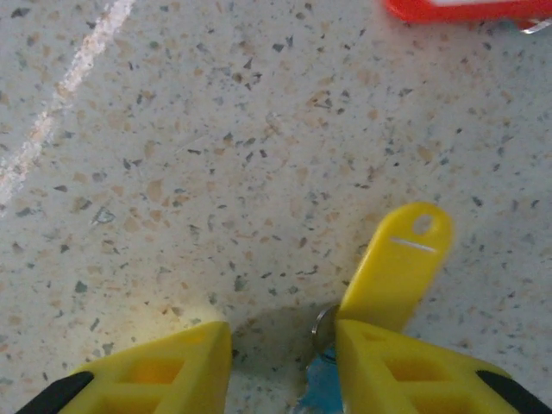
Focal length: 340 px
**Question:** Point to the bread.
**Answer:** No bread in view, so I can't say.

**Question:** Checking: how far is the surface at (173, 375) from my camera right now? Use a full sentence.
**Answer:** Seen from the camera, the surface at (173, 375) lies at a depth of 7 centimetres.

**Question:** What's the camera depth reading for the yellow key tag? Use a full sentence.
**Answer:** Relative to the camera, the yellow key tag sits at a depth of 9 centimetres.

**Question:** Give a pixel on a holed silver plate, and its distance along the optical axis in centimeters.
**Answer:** This photo doesn't show any holed silver plate.

